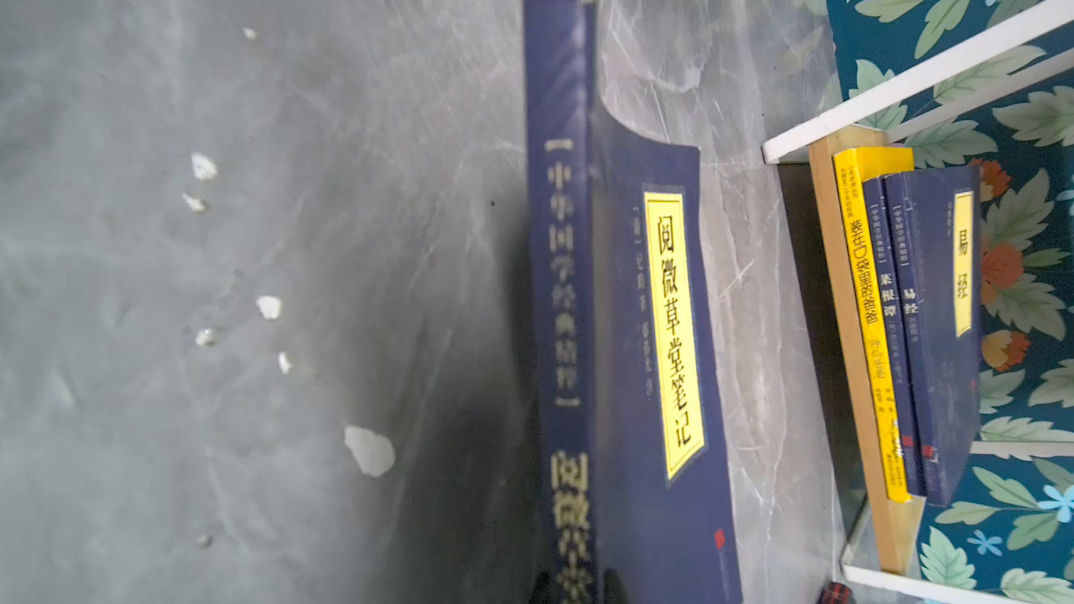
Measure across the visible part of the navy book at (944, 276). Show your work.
Physical span ≈ 18.6 cm
Edge pixels: (930, 169), (968, 458)
Span in the image = √((968 − 930)² + (458 − 169)²) = 291 px
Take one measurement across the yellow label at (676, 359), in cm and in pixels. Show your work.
Physical span ≈ 9.2 cm
Edge pixels: (661, 193), (686, 462)
Span in the image = √((686 − 661)² + (462 − 193)²) = 270 px
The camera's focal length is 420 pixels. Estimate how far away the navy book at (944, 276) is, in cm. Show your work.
Distance from the camera = focal length × physical span ÷ span in the image = 420 × 18.6 ÷ 291 = 26.8 cm
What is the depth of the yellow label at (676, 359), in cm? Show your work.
Distance from the camera = focal length × physical span ÷ span in the image = 420 × 9.2 ÷ 270 = 14.3 cm
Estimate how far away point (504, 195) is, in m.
0.132
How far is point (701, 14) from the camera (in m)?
0.233
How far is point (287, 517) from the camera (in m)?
0.087
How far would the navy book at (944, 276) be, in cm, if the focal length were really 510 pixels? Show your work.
Distance from the camera = focal length × physical span ÷ span in the image = 510 × 18.6 ÷ 291 = 32.6 cm
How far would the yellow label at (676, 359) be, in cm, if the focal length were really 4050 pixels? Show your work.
Distance from the camera = focal length × physical span ÷ span in the image = 4050 × 9.2 ÷ 270 = 138.0 cm
